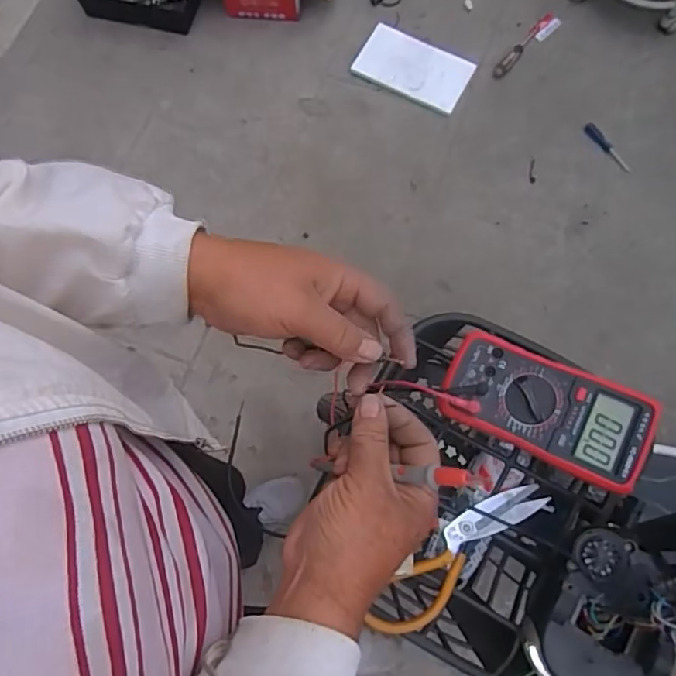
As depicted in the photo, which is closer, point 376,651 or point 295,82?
point 376,651

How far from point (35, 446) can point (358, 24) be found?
5.584 ft

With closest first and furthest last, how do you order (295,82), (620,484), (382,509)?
(382,509), (620,484), (295,82)

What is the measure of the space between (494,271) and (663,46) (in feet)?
2.94

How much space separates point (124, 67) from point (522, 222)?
1.22m

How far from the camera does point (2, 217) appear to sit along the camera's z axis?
0.29 m

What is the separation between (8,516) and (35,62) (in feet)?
6.10

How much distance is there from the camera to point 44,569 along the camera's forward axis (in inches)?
7.69

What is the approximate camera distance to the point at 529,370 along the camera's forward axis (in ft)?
1.69

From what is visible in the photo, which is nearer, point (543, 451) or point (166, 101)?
point (543, 451)

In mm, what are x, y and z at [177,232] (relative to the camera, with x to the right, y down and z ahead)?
(-94, -61, 327)

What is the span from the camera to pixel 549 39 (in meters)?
1.61

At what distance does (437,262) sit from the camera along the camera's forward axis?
1.38 meters

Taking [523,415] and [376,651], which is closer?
[523,415]

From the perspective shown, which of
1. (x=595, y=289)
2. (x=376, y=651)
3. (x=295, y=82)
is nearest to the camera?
(x=376, y=651)

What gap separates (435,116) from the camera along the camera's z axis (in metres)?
1.53

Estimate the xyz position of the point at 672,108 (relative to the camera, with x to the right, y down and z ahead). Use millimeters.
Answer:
(927, -637, 1539)

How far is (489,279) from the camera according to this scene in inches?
53.29

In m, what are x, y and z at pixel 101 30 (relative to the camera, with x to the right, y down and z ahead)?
(-0.692, -0.898, 1.644)

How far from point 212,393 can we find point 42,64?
1139 millimetres

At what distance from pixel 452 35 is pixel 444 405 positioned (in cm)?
146.6

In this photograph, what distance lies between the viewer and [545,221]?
1.46 meters

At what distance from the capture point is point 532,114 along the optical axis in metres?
1.54
